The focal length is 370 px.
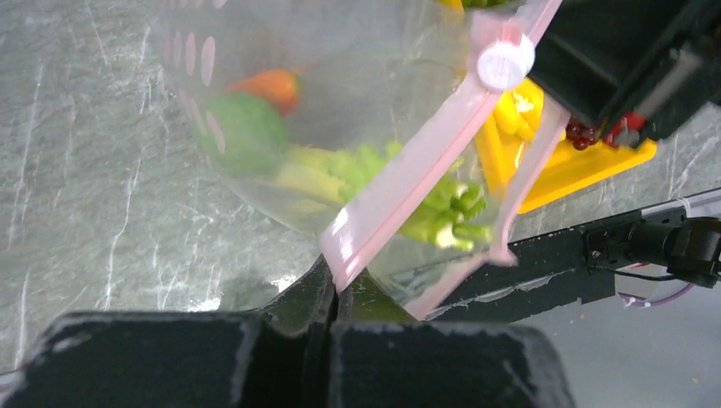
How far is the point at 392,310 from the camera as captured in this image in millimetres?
81

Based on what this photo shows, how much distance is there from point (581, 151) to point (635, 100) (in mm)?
440

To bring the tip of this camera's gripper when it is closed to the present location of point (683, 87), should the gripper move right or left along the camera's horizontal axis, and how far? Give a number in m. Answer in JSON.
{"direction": "right", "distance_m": 0.131}

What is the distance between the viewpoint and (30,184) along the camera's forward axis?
385 millimetres

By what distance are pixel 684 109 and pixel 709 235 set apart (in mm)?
443

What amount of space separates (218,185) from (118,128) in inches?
4.74

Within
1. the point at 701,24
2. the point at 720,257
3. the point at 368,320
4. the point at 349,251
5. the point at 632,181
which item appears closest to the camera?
the point at 368,320

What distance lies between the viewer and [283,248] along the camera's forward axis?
453 millimetres

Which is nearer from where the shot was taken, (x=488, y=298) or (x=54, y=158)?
(x=54, y=158)

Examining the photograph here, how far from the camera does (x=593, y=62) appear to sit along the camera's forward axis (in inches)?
6.62

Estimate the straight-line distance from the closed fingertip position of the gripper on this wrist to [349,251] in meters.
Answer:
0.043

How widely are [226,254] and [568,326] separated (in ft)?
1.684

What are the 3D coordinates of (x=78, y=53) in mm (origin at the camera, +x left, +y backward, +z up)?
(299, -386, 163)

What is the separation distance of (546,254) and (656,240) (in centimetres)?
15.3

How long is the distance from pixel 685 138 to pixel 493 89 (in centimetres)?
69.2

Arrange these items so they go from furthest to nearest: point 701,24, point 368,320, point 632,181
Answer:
1. point 632,181
2. point 701,24
3. point 368,320

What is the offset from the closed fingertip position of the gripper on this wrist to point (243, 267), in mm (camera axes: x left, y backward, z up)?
(134, -294, -56)

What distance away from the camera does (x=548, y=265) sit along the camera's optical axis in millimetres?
546

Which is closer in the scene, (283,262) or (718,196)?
(283,262)

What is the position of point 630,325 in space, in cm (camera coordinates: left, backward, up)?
(-44.3, -59.3, -19.4)

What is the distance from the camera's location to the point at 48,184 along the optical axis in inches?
15.30

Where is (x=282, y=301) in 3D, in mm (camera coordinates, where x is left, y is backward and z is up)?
(18, -88, -23)

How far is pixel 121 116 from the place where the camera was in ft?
1.312

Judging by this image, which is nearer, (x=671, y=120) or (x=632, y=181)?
(x=671, y=120)

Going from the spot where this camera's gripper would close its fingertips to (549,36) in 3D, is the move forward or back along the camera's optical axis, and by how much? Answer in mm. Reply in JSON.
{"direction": "forward", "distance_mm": 25}

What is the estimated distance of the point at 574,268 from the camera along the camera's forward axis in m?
0.556

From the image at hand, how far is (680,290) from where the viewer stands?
61.1 cm
